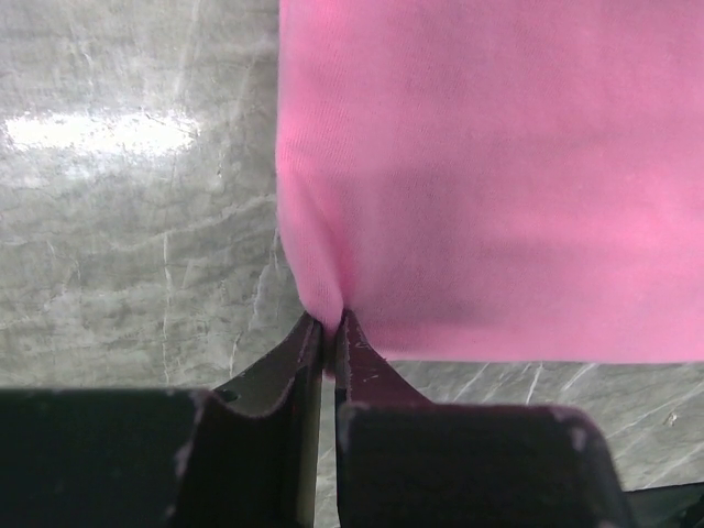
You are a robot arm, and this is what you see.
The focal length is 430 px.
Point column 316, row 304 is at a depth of 13.7 centimeters.
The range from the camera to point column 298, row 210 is 12.5 centimeters.
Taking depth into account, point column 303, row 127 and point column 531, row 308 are 10.0 centimeters apart.
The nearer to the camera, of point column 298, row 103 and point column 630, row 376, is point column 298, row 103.
